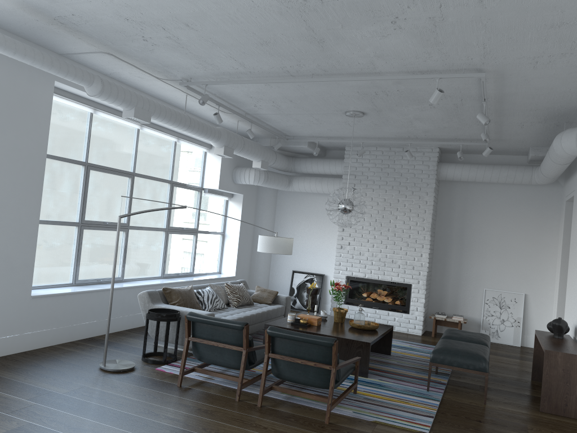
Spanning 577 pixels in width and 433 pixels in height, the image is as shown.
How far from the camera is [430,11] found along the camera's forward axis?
11.8 feet

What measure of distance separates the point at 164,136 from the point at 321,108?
2582mm

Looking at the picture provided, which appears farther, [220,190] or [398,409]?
[220,190]

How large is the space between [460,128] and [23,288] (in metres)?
5.87

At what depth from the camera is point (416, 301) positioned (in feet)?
28.0

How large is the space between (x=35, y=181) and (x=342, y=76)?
344cm

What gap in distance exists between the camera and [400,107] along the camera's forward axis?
20.5 ft

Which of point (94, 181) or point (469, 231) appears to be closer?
point (469, 231)

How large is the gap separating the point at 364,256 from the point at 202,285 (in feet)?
10.6

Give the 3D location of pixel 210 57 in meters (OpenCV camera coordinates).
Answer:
(-0.79, -1.61, 5.06)

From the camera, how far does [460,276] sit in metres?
8.85

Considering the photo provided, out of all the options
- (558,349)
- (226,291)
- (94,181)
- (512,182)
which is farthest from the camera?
(94,181)

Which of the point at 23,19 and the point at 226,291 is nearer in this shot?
the point at 23,19

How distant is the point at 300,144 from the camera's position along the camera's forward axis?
9.05 metres

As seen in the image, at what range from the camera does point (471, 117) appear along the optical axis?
252 inches

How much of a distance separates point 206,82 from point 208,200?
37.0 meters

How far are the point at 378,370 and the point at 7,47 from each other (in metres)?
5.02

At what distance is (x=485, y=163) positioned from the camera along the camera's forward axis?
881 cm

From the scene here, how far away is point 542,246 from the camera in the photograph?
8.39 metres

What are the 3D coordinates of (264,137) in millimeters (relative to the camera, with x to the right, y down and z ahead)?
(-444, -1459, 9273)

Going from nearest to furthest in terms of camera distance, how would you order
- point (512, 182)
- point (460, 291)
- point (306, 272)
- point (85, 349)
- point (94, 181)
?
point (85, 349) → point (512, 182) → point (460, 291) → point (306, 272) → point (94, 181)

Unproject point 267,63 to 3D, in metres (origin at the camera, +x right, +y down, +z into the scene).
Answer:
(-0.21, -1.55, 5.10)

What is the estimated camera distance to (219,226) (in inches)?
1705
